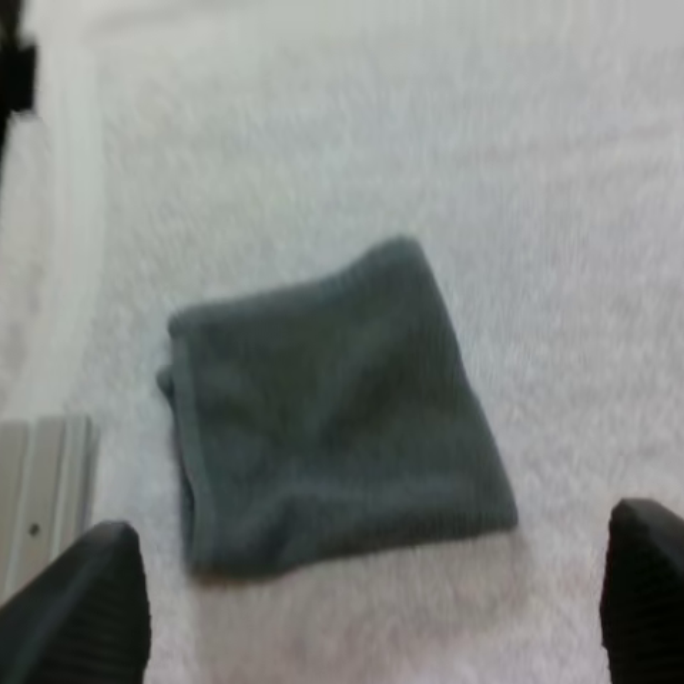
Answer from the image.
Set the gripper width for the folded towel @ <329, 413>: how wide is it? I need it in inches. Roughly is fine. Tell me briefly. The folded towel @ <329, 413> is approximately 5 inches in width.
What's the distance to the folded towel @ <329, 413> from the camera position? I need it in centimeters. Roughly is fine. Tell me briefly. The z-distance from the camera to the folded towel @ <329, 413> is 41 centimeters.
